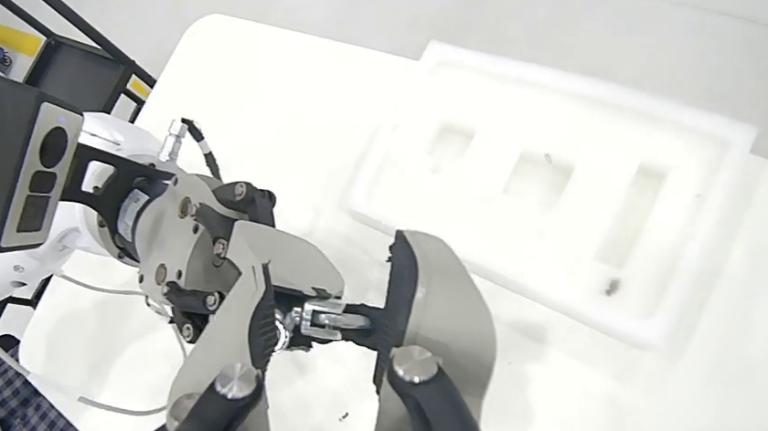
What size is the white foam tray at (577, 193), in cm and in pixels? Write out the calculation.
True size ~ 31.3 cm
Opposite edges: (397, 108), (710, 243)
Size in pixels = sqrt((710 - 397)**2 + (243 - 108)**2) = 341 px
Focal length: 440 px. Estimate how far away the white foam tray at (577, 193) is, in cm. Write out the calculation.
Depth = focal length * true size / size in pixels = 440 * 31.3 / 341 = 40.4 cm
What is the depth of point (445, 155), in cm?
43.9
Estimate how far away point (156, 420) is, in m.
0.523
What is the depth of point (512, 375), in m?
0.403
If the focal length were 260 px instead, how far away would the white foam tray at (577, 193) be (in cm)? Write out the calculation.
Depth = focal length * true size / size in pixels = 260 * 31.3 / 341 = 23.9 cm
